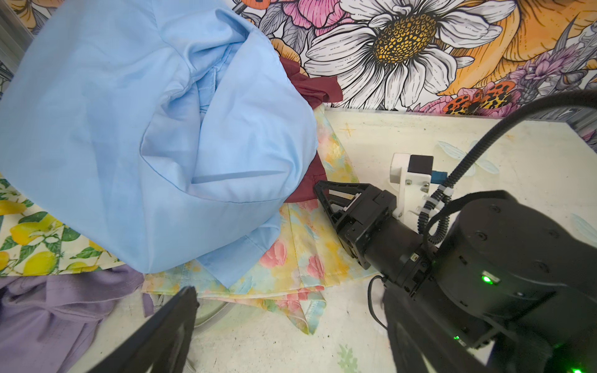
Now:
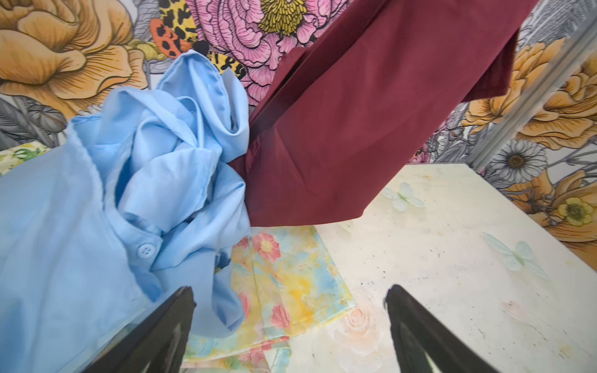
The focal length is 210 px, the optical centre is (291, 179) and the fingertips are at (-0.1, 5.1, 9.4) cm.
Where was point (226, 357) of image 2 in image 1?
[264, 298]
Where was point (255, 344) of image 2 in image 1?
[291, 290]
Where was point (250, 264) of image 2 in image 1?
[287, 213]
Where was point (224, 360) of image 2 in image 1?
[262, 301]
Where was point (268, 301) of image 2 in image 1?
[304, 250]
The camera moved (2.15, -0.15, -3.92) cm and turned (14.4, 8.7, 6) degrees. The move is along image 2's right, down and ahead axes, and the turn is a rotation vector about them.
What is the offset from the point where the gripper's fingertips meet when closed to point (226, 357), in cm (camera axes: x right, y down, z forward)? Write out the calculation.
In image 1: (264, 298)
Lens distortion: small
Corrected for the turn = (264, 298) rotated by (-14.4, -8.7, -6) degrees = (240, 392)
Shift in y = 392 − 357 = 35 px
Pixels from centre = 392 − 179 = 213 px
Depth = (focal length × move down − pixels from centre × move ahead) / shift = (210 × (-0.15) − 213 × (-3.92)) / 35 = (-31.5 − (-834.96)) / 35 = 803.46 / 35 = 23.0 cm
Right of the camera ≈ -7.0 cm
Down from the camera ≈ 18.3 cm
Offset = (right, down, depth) − fingertips = (-7.0, 18.3, 23.0) − (-0.1, 5.1, 9.4) = (-6.9, 13.2, 13.6) cm
Between the fingers? no
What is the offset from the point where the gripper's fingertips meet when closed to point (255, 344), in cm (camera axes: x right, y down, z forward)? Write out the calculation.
In image 1: (291, 290)
Lens distortion: small, but non-square pixels can throw off triangulation
Estimated depth ≈ 23.7 cm
Right of the camera ≈ -4.1 cm
Down from the camera ≈ 17.4 cm
Offset = (right, down, depth) − fingertips = (-4.1, 17.4, 23.7) − (-0.1, 5.1, 9.4) = (-4.0, 12.3, 14.3) cm
Between the fingers? no
